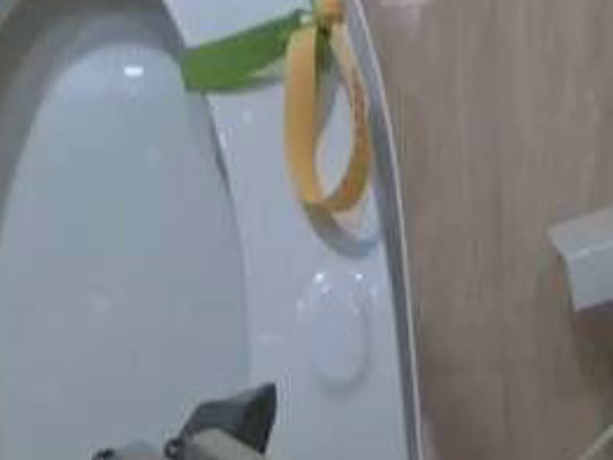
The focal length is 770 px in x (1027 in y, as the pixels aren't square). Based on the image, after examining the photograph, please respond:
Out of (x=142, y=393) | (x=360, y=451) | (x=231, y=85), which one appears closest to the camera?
(x=360, y=451)

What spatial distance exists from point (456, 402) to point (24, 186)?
0.384m

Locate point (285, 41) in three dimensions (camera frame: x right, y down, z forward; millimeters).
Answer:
(-10, -75, 401)

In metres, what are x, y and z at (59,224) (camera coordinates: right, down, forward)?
(-0.149, -0.004, 0.495)

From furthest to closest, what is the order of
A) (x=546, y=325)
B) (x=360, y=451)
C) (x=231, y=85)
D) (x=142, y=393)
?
(x=546, y=325), (x=142, y=393), (x=231, y=85), (x=360, y=451)

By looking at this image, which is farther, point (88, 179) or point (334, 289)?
point (88, 179)

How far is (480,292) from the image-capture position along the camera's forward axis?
0.672 metres

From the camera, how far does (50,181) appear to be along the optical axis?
497mm

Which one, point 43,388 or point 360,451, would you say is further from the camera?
point 43,388

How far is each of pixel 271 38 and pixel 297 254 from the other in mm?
88

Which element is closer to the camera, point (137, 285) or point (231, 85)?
point (231, 85)

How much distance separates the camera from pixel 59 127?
49.7 cm

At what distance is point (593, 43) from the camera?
651 millimetres

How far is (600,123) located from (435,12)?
0.169 metres

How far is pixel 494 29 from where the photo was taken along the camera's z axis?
66.4cm

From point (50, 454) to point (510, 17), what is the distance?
0.451 meters

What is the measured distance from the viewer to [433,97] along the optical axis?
67.3cm

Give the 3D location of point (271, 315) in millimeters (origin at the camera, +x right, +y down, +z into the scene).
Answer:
(-16, 32, 386)

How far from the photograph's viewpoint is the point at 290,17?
0.397 m

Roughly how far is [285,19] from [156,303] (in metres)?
0.167

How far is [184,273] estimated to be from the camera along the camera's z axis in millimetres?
485

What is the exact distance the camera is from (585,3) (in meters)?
0.651

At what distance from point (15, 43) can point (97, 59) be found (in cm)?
4.7
